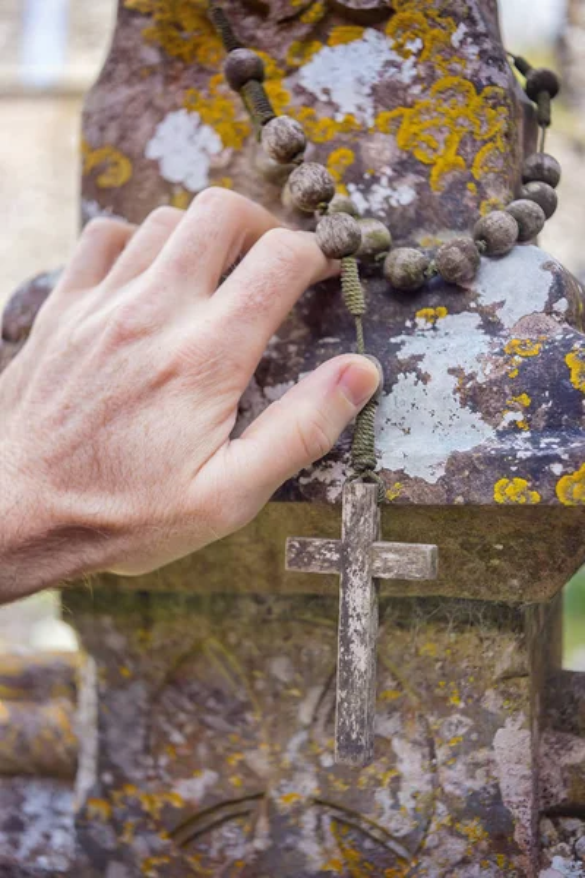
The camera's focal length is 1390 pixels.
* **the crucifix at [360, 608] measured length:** 11.3 centimeters
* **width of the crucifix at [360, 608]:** 6.0 centimeters
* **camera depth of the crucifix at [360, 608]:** 56.5 centimeters
